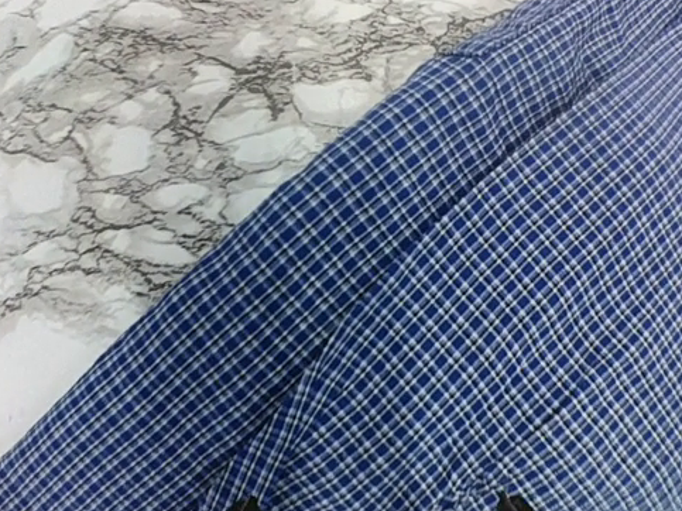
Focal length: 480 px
Question: Do you think the spot at [418, 43] or the spot at [377, 459] is closer to the camera?
Answer: The spot at [377, 459].

Question: Give me the depth of the spot at [36, 93]. [cm] No need to be exact. Say it as you would aloud.
Answer: Eighteen centimetres.

Question: How far off is the spot at [441, 292] from the spot at [226, 291] in cm? No need to be exact. Say it as you would aloud.
Answer: Seven centimetres.

Question: Distance, the spot at [418, 43] to the spot at [36, 93] in cm? No need to be exact. Say it as you would aloud.
Answer: Eighteen centimetres.

Question: What is the distance between the camera and the spot at [108, 387] in cm? No need to be exact. Say it as you would aloud.
Answer: Fifteen centimetres.

Question: Tell me the distance from the camera to the spot at [441, 292]. [cm] No need to be exact. Say it as you would aloud.
Answer: Sixteen centimetres.

